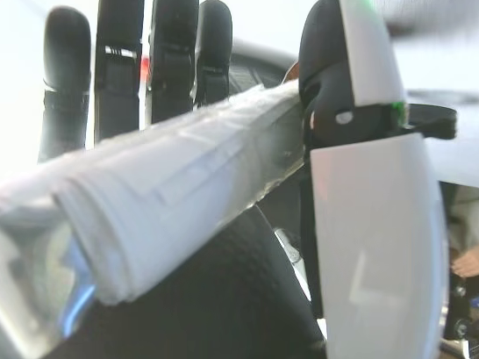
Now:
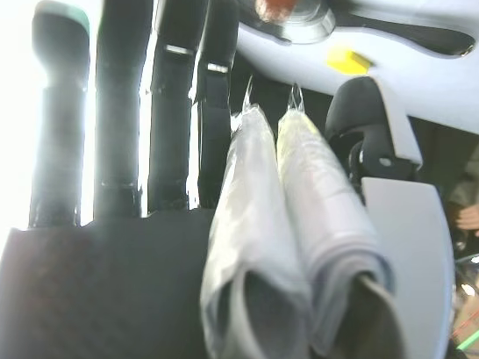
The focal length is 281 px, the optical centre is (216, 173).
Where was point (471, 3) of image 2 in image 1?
[450, 78]
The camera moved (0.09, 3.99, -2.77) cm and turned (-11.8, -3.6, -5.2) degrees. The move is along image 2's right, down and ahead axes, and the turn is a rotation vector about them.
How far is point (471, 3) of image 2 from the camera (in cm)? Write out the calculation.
Same point in image 1: (450, 78)
Lens distortion: too large to triangulate
Estimated depth ≈ 21.2 cm
